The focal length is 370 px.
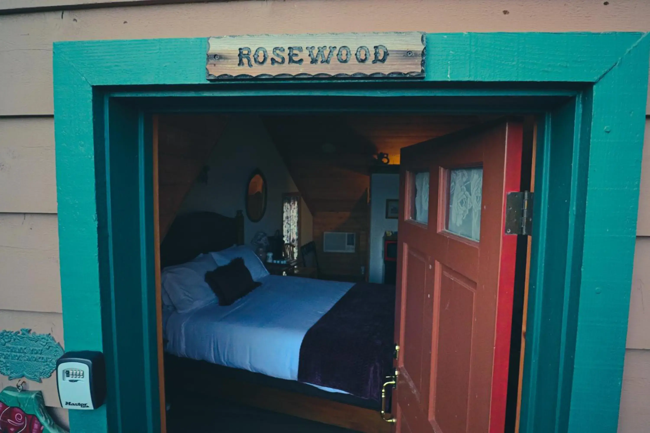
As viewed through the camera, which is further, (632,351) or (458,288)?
(458,288)

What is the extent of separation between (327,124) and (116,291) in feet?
14.8

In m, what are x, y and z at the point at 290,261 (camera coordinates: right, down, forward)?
(-0.52, 0.68, 5.62)

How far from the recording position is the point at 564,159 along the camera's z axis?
88cm

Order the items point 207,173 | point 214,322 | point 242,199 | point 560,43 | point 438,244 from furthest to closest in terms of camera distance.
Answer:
point 242,199 → point 207,173 → point 214,322 → point 438,244 → point 560,43

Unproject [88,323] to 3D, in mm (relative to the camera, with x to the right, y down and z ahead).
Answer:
(-638, 290, 999)

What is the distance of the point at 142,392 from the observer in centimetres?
116

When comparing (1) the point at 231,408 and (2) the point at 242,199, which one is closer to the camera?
(1) the point at 231,408

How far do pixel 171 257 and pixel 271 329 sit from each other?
1300 mm

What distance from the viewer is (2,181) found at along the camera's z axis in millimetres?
1057

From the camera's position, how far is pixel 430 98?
3.01 feet

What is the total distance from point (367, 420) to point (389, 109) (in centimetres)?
266

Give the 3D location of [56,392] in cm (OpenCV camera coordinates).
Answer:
(-80, 52, 110)

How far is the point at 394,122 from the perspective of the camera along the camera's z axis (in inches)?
195

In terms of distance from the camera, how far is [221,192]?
176 inches

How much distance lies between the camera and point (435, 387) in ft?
4.47

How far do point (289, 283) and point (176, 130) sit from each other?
7.88 feet

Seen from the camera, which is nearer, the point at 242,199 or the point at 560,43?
the point at 560,43

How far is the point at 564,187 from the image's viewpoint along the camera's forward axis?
88 centimetres

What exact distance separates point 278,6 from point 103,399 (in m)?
1.13

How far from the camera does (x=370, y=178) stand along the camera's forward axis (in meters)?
6.36

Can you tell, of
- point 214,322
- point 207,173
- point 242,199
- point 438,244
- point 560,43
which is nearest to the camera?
point 560,43

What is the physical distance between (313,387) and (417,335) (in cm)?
158
